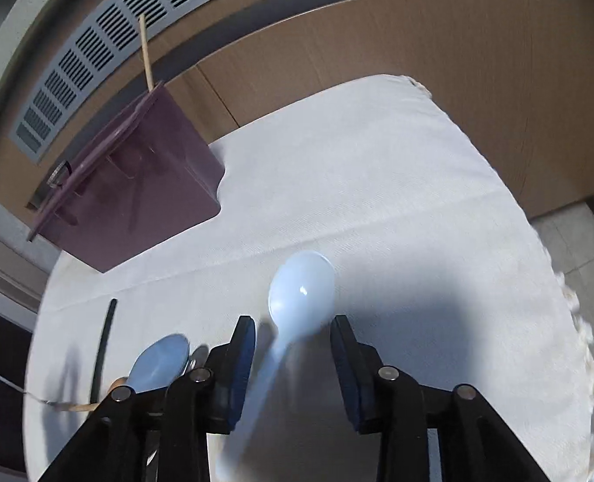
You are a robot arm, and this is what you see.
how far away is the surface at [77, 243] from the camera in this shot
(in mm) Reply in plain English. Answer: Looks like 202 mm.
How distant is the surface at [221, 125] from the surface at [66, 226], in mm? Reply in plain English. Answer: 204 mm
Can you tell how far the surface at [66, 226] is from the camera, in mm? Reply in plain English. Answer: It's roughly 178 mm from the lens.
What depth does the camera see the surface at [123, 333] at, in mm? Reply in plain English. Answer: Approximately 183 mm.
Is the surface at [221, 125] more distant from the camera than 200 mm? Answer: yes
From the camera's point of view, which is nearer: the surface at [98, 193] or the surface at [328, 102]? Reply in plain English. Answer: Going with the surface at [98, 193].
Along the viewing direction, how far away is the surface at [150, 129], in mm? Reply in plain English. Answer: I'd estimate 144 mm.
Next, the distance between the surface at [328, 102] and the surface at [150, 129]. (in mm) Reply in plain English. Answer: Somewhere around 171 mm.
